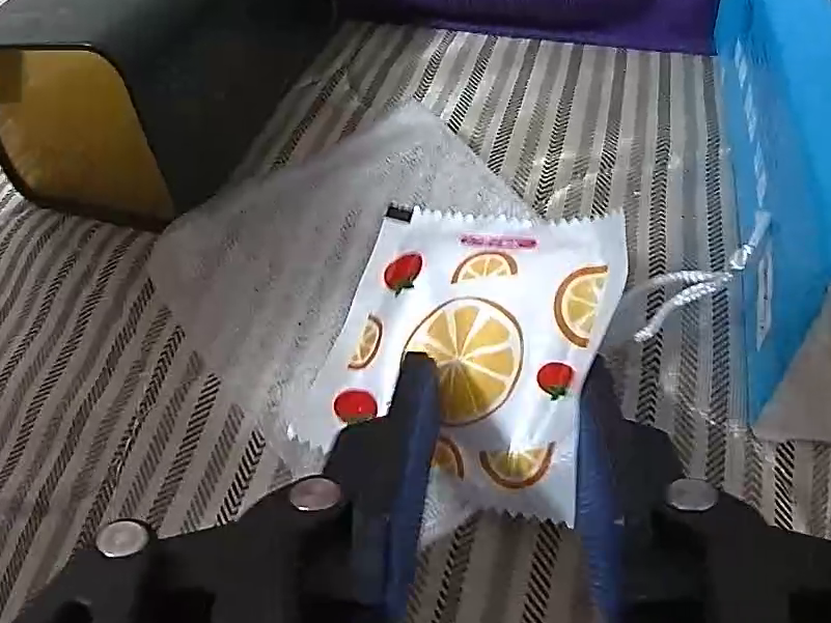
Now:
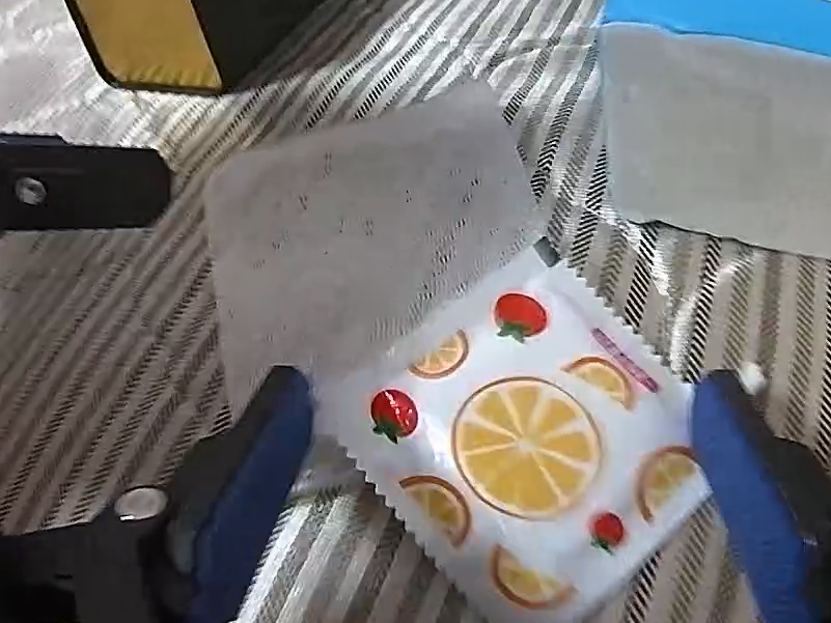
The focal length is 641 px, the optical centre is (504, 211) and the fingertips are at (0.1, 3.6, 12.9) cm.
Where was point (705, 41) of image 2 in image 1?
out of view
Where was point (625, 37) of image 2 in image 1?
out of view
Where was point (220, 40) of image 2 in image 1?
[172, 158]
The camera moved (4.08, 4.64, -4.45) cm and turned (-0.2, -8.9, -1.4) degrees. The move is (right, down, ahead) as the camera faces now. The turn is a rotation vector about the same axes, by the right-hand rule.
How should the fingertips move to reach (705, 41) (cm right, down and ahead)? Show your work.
Match in image 1: out of view, so can't triangulate
Estimated depth ≈ 11.2 cm
Right of the camera ≈ 3.7 cm
Down from the camera ≈ -3.1 cm
From the fingertips = (right, down, depth) - fingertips = (3.7, -3.1, 11.2) - (0.1, 3.6, 12.9) = (3.6, -6.7, -1.7) cm
If I closed now, would that point be between the fingertips? no
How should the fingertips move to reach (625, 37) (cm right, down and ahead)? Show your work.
Match in image 1: out of view, so can't triangulate
Estimated depth ≈ 11.7 cm
Right of the camera ≈ 2.3 cm
Down from the camera ≈ -3.3 cm
From the fingertips = (right, down, depth) - fingertips = (2.3, -3.3, 11.7) - (0.1, 3.6, 12.9) = (2.2, -6.9, -1.2) cm
If I closed now, would that point be between the fingertips? no
